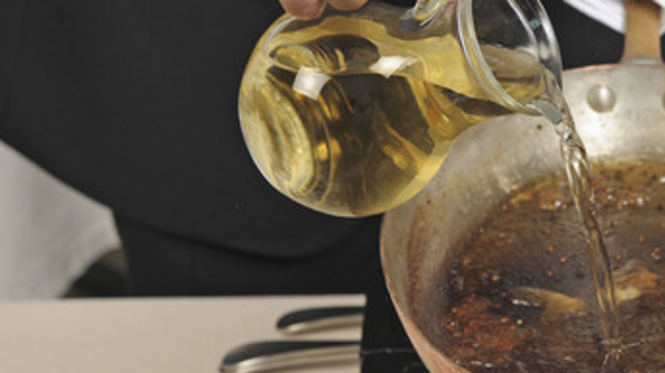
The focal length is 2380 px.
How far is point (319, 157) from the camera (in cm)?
113.5
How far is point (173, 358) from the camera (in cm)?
139.9
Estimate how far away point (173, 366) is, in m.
1.392
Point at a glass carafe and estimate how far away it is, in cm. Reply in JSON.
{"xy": [395, 87], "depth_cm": 111.6}
